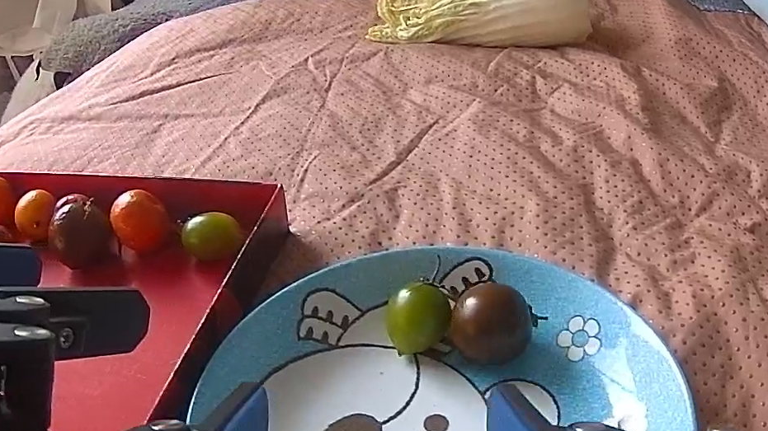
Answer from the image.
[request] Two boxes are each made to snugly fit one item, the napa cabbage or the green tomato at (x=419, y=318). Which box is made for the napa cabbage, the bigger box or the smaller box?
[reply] the bigger box
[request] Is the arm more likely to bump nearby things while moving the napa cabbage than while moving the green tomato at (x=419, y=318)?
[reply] yes
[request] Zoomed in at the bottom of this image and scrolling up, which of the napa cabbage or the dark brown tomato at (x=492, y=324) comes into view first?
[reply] the dark brown tomato
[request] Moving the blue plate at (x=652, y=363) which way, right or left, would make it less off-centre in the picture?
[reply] left
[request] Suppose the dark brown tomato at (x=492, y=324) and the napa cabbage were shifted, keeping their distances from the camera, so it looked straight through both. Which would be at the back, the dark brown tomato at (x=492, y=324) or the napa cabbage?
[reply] the napa cabbage
